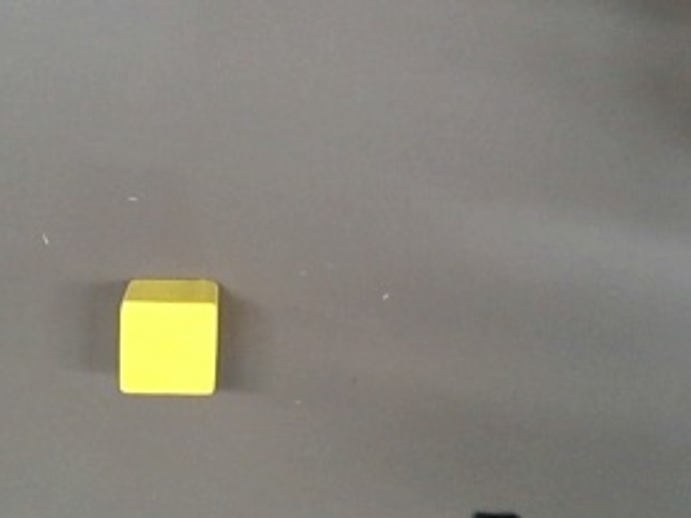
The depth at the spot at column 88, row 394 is 55.2cm.
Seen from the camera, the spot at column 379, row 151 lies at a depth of 53.4cm.
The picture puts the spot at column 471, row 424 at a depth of 57.5cm.
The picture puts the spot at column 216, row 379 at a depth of 55.5cm.
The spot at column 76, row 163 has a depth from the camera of 52.1cm.
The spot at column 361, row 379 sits 56.3cm from the camera.
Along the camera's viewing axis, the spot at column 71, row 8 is 50.2cm out.
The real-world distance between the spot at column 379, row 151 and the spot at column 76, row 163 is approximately 16.7cm.
